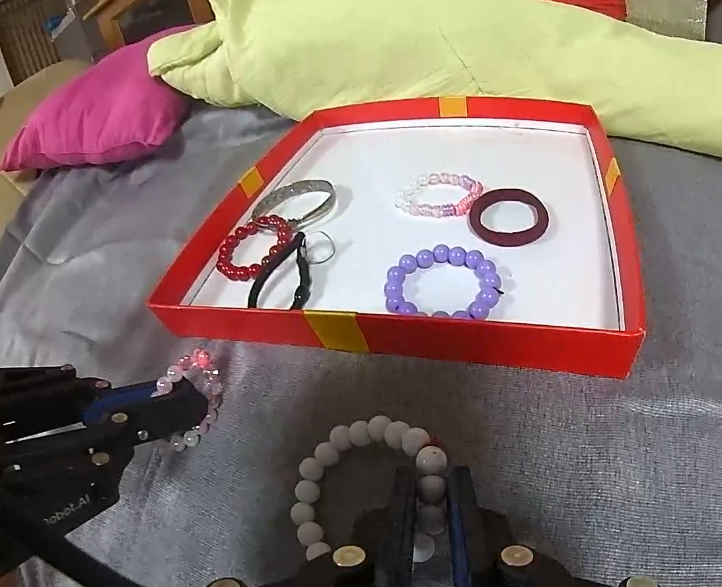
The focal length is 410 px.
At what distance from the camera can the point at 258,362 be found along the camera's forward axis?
0.681 ft

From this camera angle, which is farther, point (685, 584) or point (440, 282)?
point (440, 282)

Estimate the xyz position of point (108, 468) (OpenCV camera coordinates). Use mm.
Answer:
(-93, 55, 115)

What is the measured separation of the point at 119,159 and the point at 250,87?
0.29 meters

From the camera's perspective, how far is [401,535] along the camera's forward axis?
78 millimetres

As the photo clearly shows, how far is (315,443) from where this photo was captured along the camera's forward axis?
0.17m

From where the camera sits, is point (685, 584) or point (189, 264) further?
point (189, 264)

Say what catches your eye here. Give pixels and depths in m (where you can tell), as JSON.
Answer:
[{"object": "red tray", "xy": [485, 344], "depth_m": 0.159}, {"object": "white bead bracelet", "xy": [353, 454]}, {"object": "magenta pillow", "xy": [95, 110]}]

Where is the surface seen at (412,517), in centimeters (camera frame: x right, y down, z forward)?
(1.1, 5.4, 8.8)

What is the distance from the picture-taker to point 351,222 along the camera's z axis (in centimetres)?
26.8

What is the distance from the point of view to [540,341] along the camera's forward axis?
5.75 inches

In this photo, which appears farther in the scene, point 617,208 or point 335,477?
point 617,208

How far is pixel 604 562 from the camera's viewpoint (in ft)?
0.32

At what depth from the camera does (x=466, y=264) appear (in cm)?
20.6

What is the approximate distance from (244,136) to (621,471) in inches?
22.34

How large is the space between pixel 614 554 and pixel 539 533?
3.0 centimetres

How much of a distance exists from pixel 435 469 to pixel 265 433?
92 millimetres

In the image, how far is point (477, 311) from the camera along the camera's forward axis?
17.9cm
